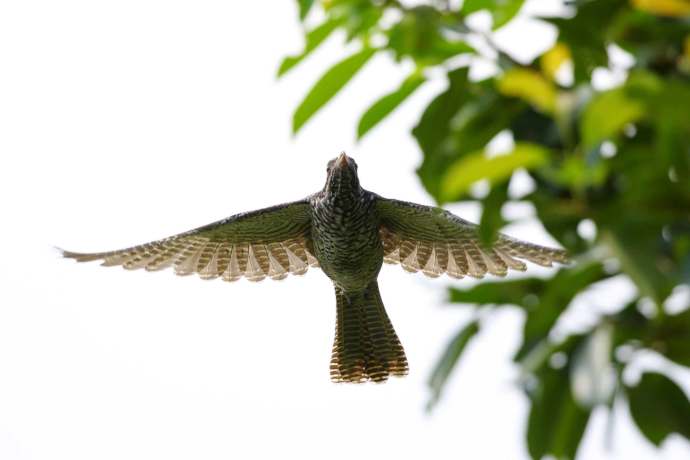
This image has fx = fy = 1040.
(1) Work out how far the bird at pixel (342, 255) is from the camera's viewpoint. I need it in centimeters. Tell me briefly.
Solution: The depth is 107.9 centimetres.
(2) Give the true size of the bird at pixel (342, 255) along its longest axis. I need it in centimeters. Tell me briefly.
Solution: around 55.0 centimetres
